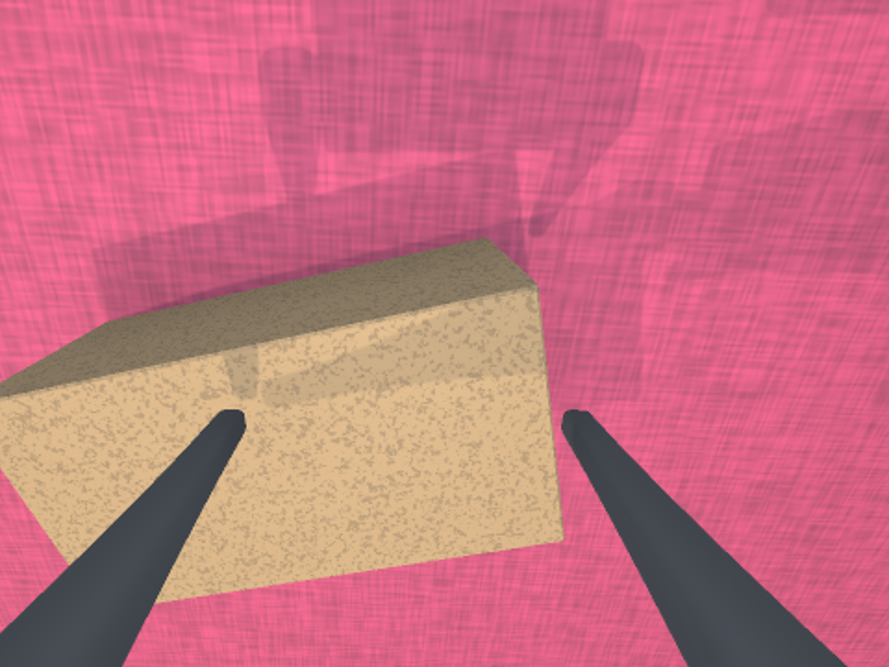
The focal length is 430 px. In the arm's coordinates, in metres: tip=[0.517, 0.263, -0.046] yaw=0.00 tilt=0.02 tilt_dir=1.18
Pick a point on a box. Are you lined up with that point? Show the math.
Box: pixel (338, 415)
Spot straight below the gripper: (402, 401)
Gap right in the image ≈ -0.017 m
Gap up in the image ≈ -0.004 m
Image right, in the arm's axes = (cos(yaw), sin(yaw)) = (cos(0.00), sin(0.00)) = (1.000, 0.000)
Image up, in the arm's axes = (-sin(yaw), cos(yaw)) = (0.000, 1.000)
Move = gap right * image right + gap up * image up = -0.017 * (1.000, 0.000) + (-0.004) * (0.000, 1.000) = (-0.017, -0.004) m
Goal = tip + move = (0.517, 0.263) + (-0.017, -0.004) = (0.500, 0.259) m
Distance to move = sqrt((-0.017)^2 + (-0.004)^2) = 0.017 m
Lined up (within 0.02 m)? 0.017 < 0.02, so yes
